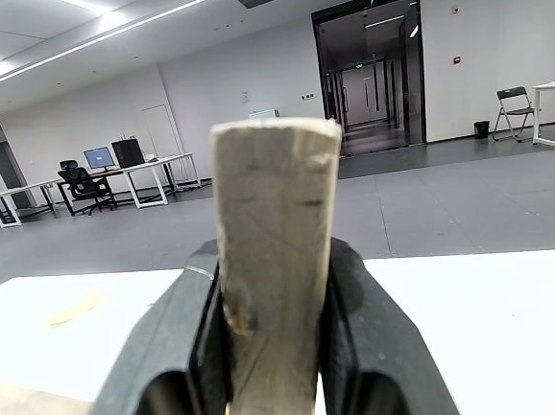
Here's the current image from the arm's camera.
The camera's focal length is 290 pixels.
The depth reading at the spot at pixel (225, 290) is 0.064 m.
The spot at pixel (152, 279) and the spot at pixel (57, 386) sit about 0.212 m from each other.
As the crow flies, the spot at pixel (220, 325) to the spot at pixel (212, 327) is 0.006 m.
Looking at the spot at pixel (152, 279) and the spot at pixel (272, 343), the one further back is the spot at pixel (152, 279).
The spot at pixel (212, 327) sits 0.059 m from the camera.
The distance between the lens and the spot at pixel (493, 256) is 0.364 m.
